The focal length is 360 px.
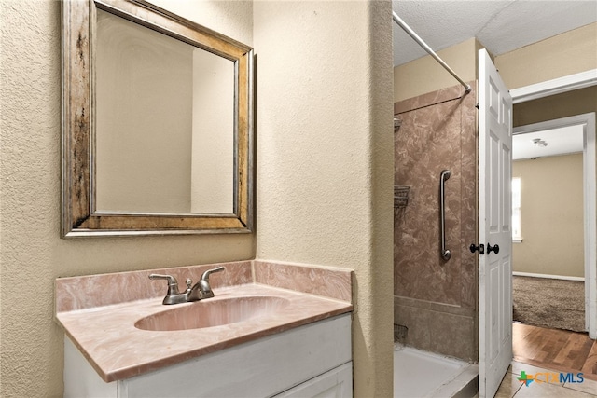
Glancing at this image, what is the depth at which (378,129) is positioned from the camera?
1173 mm

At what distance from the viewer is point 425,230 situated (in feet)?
8.63

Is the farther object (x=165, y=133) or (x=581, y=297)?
(x=581, y=297)

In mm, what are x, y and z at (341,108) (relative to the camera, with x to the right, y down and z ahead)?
(149, -311, 1230)

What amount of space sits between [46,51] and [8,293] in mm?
690

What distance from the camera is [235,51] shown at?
59.2 inches

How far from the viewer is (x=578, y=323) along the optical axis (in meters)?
3.46

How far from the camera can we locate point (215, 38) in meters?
1.45

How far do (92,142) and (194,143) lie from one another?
0.37 meters

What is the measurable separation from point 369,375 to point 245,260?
66cm

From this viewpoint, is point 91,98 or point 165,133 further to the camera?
point 165,133

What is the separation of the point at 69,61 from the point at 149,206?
1.65ft

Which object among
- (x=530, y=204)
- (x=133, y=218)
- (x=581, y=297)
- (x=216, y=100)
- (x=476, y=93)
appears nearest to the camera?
(x=133, y=218)

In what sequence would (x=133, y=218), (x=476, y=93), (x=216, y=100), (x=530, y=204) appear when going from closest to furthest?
(x=133, y=218) < (x=216, y=100) < (x=476, y=93) < (x=530, y=204)

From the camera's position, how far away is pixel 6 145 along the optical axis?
38.2 inches

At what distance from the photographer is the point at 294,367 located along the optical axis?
0.98 m

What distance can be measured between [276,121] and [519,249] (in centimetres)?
703

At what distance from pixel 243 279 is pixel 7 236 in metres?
0.80

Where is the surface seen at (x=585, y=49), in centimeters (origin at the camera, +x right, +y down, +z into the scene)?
(193, -100, 241)

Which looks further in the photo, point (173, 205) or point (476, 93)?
point (476, 93)

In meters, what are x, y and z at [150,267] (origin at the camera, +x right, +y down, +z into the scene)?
(-0.51, 0.24, 1.25)

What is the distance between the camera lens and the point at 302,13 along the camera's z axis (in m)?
1.37

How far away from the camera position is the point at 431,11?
218 centimetres
